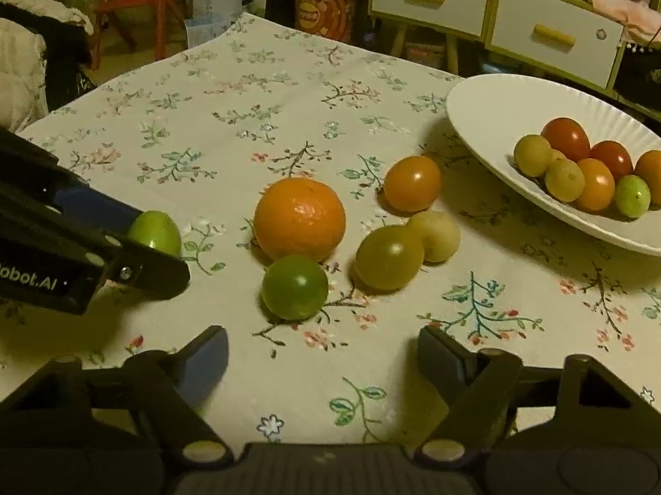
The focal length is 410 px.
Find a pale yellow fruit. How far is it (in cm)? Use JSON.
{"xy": [436, 236], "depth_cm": 18.3}
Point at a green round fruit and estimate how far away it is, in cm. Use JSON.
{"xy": [294, 286], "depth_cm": 16.0}
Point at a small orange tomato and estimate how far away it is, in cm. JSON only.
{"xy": [412, 184], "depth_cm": 21.0}
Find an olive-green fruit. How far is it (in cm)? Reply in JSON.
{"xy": [388, 257], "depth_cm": 17.1}
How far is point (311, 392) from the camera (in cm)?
14.5
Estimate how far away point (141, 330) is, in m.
0.161
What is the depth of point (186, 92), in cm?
32.8
